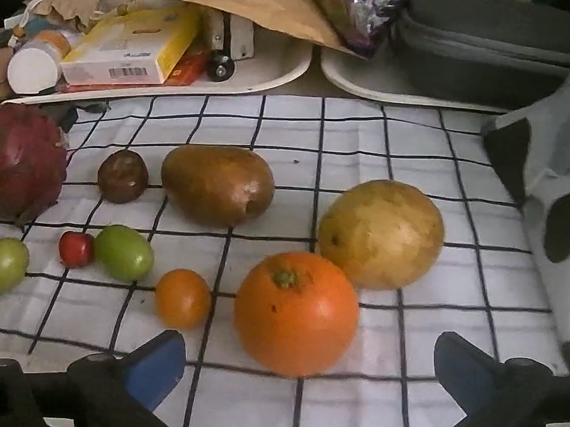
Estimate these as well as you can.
In top-left-origin pixel coordinates, would checking whether the y of the large orange at (297, 312) is below the y of the yellow pear numerically return true?
(A) yes (B) no
-> (B) no
Suppose the image is a map with north at the bottom. Is the small red fruit at (77, 248) north of the brown passion fruit at (122, 176)?
(A) yes (B) no
-> (A) yes
If the small red fruit at (77, 248) were pushed to the left in the image, would it end up nearer the photo's centre?
(A) yes (B) no
-> (B) no
Cutting a strip off one side of this photo to lose the yellow pear but keep the small orange fruit at (183, 299), which side should I cut, left or right?
(A) right (B) left
-> (A) right
Cropping steadily from the right border, which object starts losing pixels first: the brown passion fruit at (122, 176) or the yellow pear?
(A) the brown passion fruit (B) the yellow pear
-> (B) the yellow pear
To shift a digital zoom from framing the dark red dragon fruit at (12, 160) to framing the brown passion fruit at (122, 176), which horizontal direction must the view pan in the image, right or left?
(A) right (B) left
-> (A) right
